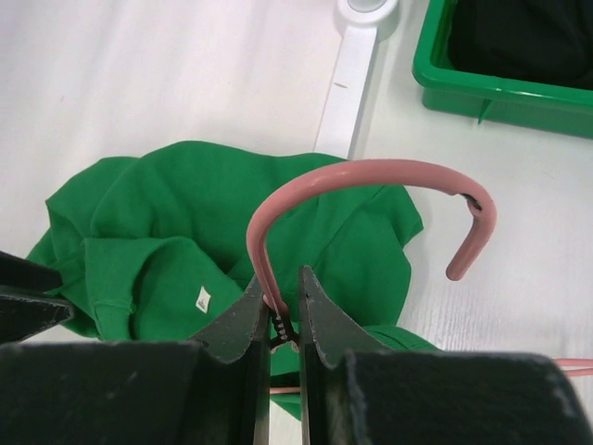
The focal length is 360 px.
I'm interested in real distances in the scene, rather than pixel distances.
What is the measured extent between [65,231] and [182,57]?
209mm

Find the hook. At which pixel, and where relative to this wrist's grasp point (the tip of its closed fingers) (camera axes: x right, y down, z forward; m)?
(372, 172), offset (0.018, -0.030, -0.078)

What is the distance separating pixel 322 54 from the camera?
350mm

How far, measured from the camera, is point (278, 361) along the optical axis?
227 mm

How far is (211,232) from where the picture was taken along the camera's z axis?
0.30 m

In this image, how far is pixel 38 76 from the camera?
1.333ft

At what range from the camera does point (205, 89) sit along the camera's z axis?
363 millimetres

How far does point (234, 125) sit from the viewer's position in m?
0.35

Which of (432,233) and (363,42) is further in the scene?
(363,42)

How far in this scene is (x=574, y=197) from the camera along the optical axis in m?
0.28

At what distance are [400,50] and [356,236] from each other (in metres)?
0.19

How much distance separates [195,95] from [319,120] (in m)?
0.13

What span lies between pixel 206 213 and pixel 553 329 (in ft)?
0.91

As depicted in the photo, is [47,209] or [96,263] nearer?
[96,263]

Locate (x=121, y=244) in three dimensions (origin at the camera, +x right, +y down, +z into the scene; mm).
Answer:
(-132, 14, 273)

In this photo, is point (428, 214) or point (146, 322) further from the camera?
point (428, 214)

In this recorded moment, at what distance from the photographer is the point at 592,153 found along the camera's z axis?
0.29 meters

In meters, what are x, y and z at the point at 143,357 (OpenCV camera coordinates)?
(-0.014, 0.012, 0.033)
